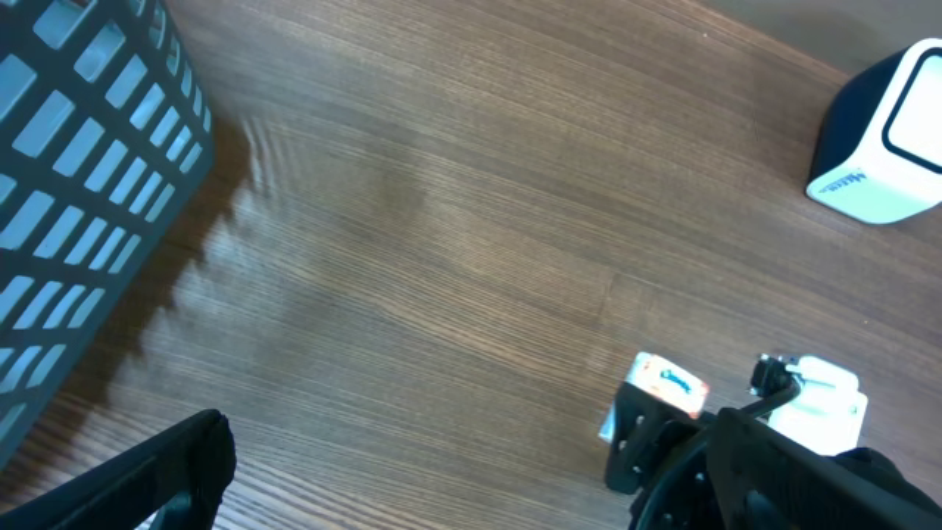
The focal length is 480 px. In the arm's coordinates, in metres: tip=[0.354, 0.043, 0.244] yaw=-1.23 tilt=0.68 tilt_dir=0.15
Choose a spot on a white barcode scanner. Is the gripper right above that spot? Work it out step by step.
White barcode scanner: pixel (877, 155)
Spot straight below the gripper: (414, 384)
Error right in the image ≈ 0.352 m
Error up in the image ≈ 0.178 m
Image right, in the arm's axes = (cos(yaw), sin(yaw)) = (cos(-1.23), sin(-1.23)) = (0.334, -0.942)
Image up, in the arm's axes = (-sin(yaw), cos(yaw)) = (0.942, 0.334)
Move = error right · image right + error up · image up = 0.352 · (0.334, -0.942) + 0.178 · (0.942, 0.334) = (0.285, -0.272) m
Goal = tip + move = (0.354, 0.043) + (0.285, -0.272) = (0.639, -0.229) m
Length of the move = √(0.285² + (-0.272)²) = 0.394 m
Lined up (within 0.02 m)? 0.394 ≥ 0.02, so no
